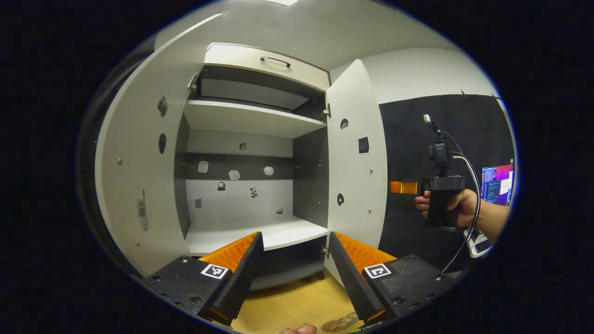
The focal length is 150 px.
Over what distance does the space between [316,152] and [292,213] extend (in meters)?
0.362

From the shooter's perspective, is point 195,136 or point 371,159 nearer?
point 371,159

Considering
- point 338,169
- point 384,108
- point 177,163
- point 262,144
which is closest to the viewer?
point 177,163

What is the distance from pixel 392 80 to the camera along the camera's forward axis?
1112 millimetres

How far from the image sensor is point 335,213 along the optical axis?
0.442 m

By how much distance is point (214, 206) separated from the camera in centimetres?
51.4

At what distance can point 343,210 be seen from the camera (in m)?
0.415

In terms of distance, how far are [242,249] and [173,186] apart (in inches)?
10.84

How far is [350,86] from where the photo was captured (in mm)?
384

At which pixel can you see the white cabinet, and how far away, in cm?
[250, 120], 46.8 cm

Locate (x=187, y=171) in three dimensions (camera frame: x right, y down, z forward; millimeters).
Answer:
(-427, 9, 468)

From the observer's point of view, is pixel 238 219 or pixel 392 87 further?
pixel 392 87

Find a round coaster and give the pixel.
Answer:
(331, 326)

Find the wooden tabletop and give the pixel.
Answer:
[297,301]

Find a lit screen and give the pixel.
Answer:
(498, 183)

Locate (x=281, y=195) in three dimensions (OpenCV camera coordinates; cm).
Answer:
(-7.1, 14.1, 67.5)

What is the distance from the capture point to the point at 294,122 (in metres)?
0.495

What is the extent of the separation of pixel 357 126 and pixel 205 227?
65.6 centimetres

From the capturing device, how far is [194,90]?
305mm

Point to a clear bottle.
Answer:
(347, 320)

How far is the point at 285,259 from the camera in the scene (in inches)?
21.01

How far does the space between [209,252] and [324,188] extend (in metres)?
0.435
